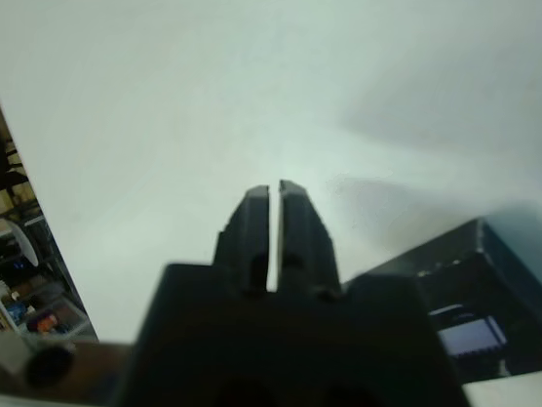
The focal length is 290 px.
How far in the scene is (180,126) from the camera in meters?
0.192

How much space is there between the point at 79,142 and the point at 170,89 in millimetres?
156

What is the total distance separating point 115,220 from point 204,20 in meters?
0.232

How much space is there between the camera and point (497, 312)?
0.326 feet

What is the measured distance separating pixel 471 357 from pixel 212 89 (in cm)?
17.7

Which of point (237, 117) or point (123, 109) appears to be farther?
point (123, 109)

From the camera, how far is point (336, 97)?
0.129m

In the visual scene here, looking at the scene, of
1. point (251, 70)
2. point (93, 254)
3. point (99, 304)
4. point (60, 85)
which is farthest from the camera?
point (99, 304)

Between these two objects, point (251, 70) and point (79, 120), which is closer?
point (251, 70)

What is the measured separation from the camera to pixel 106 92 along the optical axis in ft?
0.732

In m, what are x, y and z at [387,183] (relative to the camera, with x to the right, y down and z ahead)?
(0.053, -0.009, 0.131)

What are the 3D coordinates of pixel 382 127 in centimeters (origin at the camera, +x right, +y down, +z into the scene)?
(4.7, -3.2, 12.3)

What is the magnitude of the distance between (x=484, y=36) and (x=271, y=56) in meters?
0.084

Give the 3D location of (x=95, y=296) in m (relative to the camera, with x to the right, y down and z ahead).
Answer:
(-0.291, 0.153, 0.468)

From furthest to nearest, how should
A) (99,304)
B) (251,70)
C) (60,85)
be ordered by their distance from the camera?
(99,304) → (60,85) → (251,70)

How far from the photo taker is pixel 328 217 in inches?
6.14

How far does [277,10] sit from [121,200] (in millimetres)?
227

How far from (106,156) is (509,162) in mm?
284

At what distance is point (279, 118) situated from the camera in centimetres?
14.9

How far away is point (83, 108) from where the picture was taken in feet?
0.827

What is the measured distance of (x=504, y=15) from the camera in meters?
0.090

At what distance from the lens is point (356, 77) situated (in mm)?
122

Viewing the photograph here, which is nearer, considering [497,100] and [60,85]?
[497,100]
